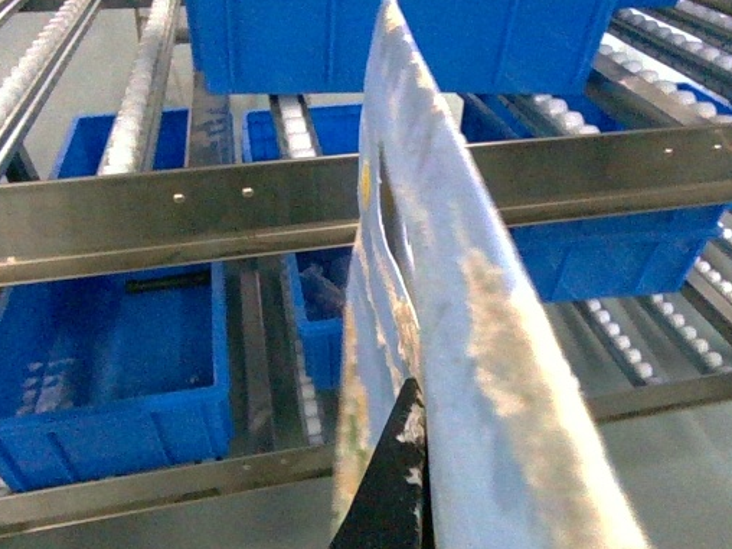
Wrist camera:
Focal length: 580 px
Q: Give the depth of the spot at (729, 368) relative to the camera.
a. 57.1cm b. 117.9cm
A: b
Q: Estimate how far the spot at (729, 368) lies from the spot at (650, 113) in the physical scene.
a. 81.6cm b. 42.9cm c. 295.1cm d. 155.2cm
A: a
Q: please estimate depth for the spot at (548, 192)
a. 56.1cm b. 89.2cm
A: a
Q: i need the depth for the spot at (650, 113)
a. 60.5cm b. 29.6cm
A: a
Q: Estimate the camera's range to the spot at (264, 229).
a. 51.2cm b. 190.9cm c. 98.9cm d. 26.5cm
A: a
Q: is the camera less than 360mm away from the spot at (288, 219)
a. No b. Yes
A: a
